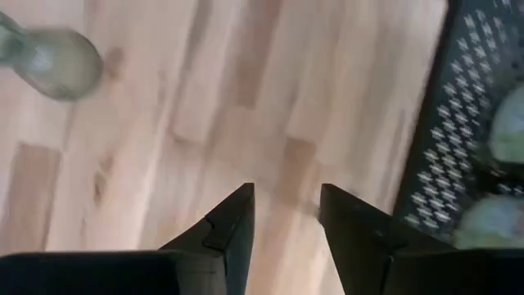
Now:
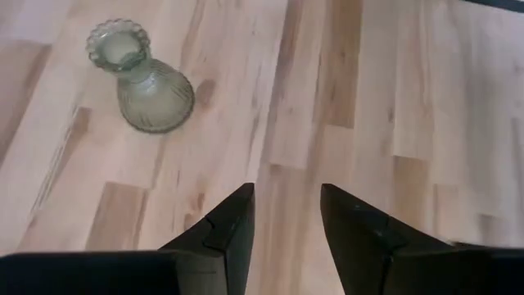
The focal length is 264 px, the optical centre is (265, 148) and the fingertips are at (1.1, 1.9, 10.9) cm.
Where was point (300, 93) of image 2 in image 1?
[208, 69]
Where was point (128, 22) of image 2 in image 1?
out of view
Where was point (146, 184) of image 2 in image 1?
[58, 147]
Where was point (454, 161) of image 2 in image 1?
[340, 145]
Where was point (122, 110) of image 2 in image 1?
[22, 77]
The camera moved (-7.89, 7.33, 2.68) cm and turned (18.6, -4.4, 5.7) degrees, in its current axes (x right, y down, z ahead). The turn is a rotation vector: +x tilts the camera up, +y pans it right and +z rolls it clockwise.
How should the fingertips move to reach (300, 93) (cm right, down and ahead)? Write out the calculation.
In image 1: (208, 69)
Lens distortion: small
Corrected for the turn = (208, 69) rotated by (-18.6, 4.4, -5.7) degrees = (228, 162)
Shift in x = 228 - 300 = -72 px
Pixels from centre = 228 - 265 = -37 px
Depth = (focal length * move right - pixels from centre * move ahead) / shift = (264 * (-7.89) - (-37) * 2.68) / (-72) = (-2082.96 - (-99.16)) / (-72) = -1983.8 / (-72) = 27.6 cm
Right of the camera = (x - centre x) * depth / focal length = (300 - 265) * 27.6 / 264 = 3.7 cm
Down from the camera = (y - centre y) * depth / focal length = (93 - 148) * 27.6 / 264 = -5.8 cm
From the fingertips = (right, down, depth) - fingertips = (3.7, -5.8, 27.6) - (1.1, 1.9, 10.9) = (2.6, -7.7, 16.7) cm
Between the fingers? no
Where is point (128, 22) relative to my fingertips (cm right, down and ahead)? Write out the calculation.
In image 1: out of view, so can't triangulate
Estimated depth: about 17.6 cm
Right of the camera = (x - centre x) * depth / focal length = (128 - 265) * 17.6 / 264 = -9.1 cm
Down from the camera = (y - centre y) * depth / focal length = (22 - 148) * 17.6 / 264 = -8.4 cm
From the fingertips = (right, down, depth) - fingertips = (-9.1, -8.4, 17.6) - (1.1, 1.9, 10.9) = (-10.2, -10.3, 6.7) cm
Between the fingers? no
